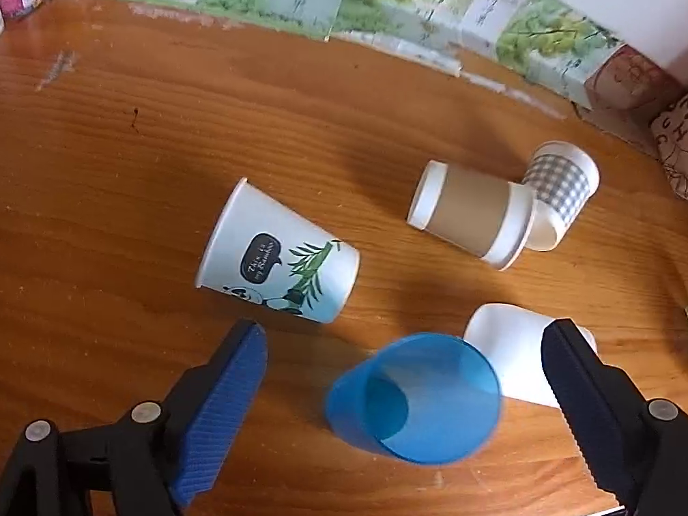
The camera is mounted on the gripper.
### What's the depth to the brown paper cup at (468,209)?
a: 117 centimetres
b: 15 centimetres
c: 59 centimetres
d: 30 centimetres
d

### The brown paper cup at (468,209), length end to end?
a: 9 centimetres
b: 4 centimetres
a

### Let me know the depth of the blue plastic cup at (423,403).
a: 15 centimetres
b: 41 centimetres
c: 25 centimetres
c

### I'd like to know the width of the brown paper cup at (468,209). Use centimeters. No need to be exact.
6 centimetres.

